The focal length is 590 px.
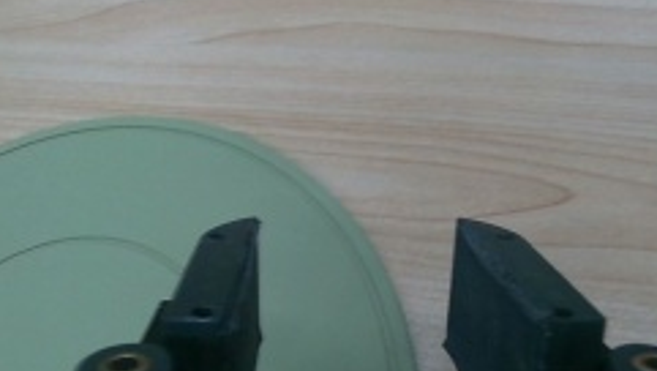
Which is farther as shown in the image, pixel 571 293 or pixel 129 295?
pixel 129 295

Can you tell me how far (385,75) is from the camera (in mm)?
171

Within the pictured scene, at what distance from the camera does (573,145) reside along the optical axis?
5.97 inches

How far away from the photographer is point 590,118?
156 millimetres

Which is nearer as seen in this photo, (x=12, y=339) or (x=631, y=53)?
(x=12, y=339)

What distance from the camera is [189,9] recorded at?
194 millimetres

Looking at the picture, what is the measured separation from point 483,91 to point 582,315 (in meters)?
0.10

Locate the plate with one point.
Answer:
(69, 353)

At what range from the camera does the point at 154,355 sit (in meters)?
0.07

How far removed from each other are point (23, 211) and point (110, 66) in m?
0.06

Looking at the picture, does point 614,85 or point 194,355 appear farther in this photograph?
point 614,85

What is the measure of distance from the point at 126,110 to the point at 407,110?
0.08 m

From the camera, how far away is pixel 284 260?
0.460 ft

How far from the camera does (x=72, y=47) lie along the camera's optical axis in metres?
0.19

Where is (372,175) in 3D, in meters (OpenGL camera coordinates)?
(0.011, 0.002, -0.154)

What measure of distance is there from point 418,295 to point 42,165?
109 millimetres

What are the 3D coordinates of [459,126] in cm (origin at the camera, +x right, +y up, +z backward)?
(3.4, 1.5, -15.9)

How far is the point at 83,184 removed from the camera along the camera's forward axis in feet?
0.52
